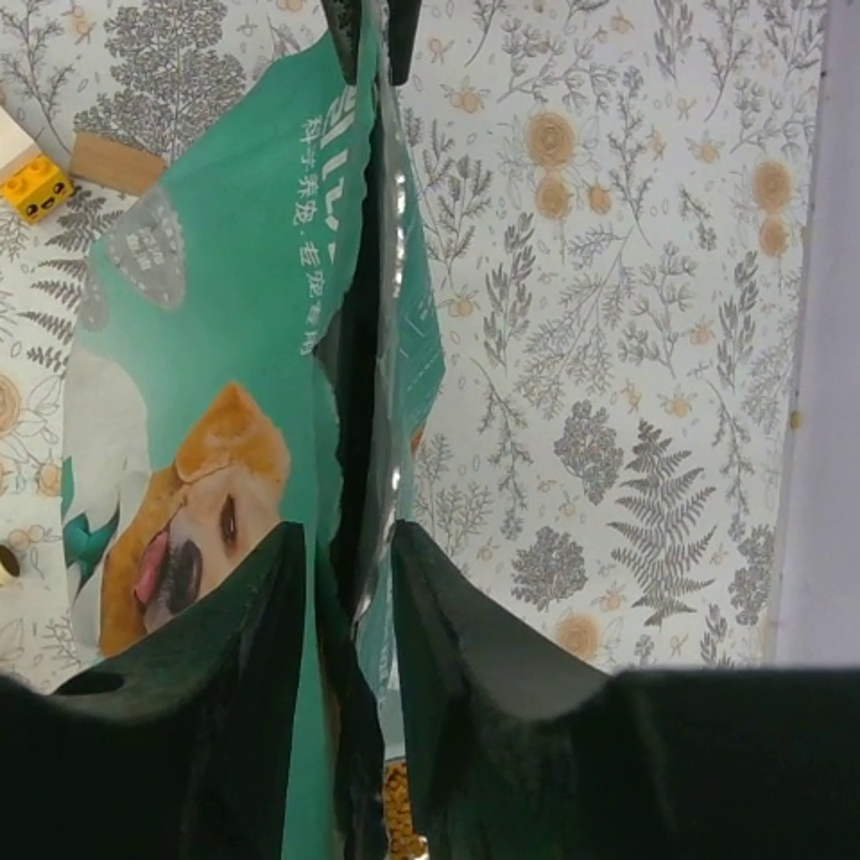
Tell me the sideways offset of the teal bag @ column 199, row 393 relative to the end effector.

left by 1.8 in

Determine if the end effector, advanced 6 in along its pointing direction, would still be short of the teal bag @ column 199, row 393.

no

